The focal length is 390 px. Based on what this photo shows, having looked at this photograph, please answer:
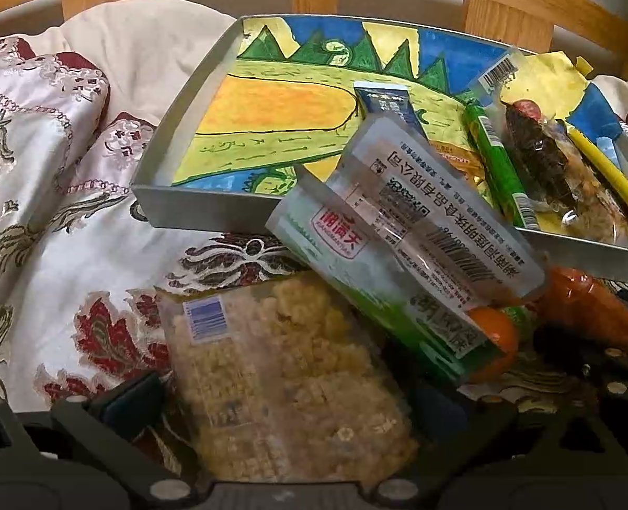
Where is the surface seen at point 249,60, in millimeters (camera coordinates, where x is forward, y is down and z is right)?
(325, -182, -57)

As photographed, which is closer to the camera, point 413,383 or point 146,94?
point 413,383

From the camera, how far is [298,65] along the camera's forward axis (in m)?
0.318

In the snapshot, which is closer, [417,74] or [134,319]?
[134,319]

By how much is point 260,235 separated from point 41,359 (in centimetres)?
12.7

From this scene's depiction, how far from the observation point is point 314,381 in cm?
13.0

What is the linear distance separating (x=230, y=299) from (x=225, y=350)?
0.023 meters

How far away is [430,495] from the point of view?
0.179 ft

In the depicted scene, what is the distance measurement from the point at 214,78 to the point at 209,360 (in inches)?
9.67

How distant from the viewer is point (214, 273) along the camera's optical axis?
0.184 m

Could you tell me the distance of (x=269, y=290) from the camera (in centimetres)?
15.5

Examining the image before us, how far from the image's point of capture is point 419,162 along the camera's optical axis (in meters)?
0.136

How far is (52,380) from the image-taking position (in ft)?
0.415

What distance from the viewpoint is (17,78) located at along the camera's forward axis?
222 mm

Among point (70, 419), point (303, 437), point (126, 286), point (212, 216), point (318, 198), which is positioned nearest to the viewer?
point (70, 419)

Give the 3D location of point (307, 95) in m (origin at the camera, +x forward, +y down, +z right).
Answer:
(0.291, -0.127, -0.003)

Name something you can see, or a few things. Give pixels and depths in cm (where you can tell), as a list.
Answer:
- green-and-white pouch [413, 245]
- silver tray [204, 208]: 19.6 cm
- cream pillow [136, 51]: 29.6 cm

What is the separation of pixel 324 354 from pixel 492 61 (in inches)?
13.31
